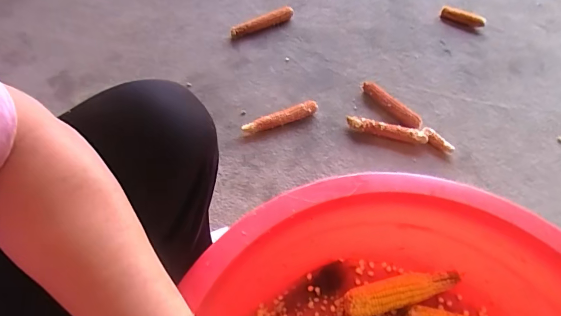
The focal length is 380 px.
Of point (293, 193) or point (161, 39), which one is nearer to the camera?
point (293, 193)

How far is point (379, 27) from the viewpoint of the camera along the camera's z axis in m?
1.048

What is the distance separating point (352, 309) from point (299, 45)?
0.667m

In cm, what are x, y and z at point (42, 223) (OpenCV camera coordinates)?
(-14.4, 3.9, 22.9)

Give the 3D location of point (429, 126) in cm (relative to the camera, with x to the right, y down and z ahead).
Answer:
(34.1, -7.2, 87.2)

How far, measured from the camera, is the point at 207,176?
361 millimetres

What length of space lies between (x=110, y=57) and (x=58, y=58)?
127 millimetres

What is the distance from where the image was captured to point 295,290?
2.150 feet

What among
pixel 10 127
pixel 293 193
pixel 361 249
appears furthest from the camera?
pixel 361 249

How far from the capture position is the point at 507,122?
89.9 cm

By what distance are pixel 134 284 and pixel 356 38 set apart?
0.936 meters

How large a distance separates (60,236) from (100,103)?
13.1 centimetres

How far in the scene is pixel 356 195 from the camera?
58.1 centimetres

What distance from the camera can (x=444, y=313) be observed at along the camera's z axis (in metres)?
0.619

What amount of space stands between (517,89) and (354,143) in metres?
0.457

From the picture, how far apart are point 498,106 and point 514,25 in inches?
13.40

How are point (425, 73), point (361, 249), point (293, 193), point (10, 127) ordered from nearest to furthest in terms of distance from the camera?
point (10, 127) → point (293, 193) → point (361, 249) → point (425, 73)

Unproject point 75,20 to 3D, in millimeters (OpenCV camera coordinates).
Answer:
(-520, -349, 963)

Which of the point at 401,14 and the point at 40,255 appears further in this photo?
the point at 401,14

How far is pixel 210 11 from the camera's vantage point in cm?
105.8

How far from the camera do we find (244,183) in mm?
778

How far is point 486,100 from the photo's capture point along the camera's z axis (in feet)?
3.070

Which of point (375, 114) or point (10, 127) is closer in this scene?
point (10, 127)
